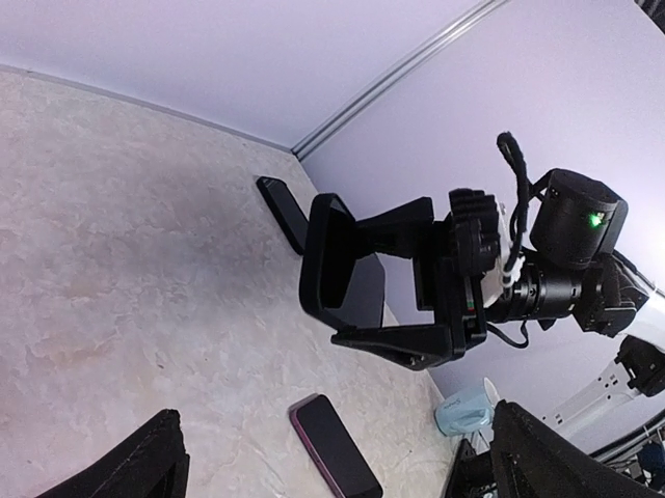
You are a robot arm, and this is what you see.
Query: I'm trying to tell which is farther from the camera, the surface at <156, 226> or the surface at <69, 349>. Answer in a sentence.
Result: Seen from the camera, of the surface at <156, 226> and the surface at <69, 349> the further one is the surface at <156, 226>.
Query: Kindly provide the distance between the surface at <280, 140> and the surface at <537, 23>. Answer in inches. Round it. Answer in a sentence.
Result: Measured point to point, the surface at <280, 140> and the surface at <537, 23> are 27 in apart.
Query: How far apart are the surface at <69, 349> and the surface at <156, 226> in real space, point to point? Answer in inches. Round it. Answer in a sentence.
Result: distance from the surface at <69, 349> to the surface at <156, 226> is roughly 7 in
Query: In this photo, does the surface at <73, 33> lie less than 7 in from the point the shot was taken from? Answer yes or no.
Result: no
Query: Guess how far the surface at <537, 23> is from the lens. Answer in inches. Round it. Answer in a sentence.
Result: The range from the camera to the surface at <537, 23> is 25 in.
Query: Figure out whether the surface at <167, 386> or the surface at <280, 140> is nearer the camera. Answer in a sentence.
Result: The nearer to the camera, of the surface at <280, 140> and the surface at <167, 386>, is the surface at <167, 386>.
Query: Say the depth of the surface at <207, 112>. Answer in inches. Round it. Answer in a sentence.
Result: The surface at <207, 112> sits 23 in from the camera.
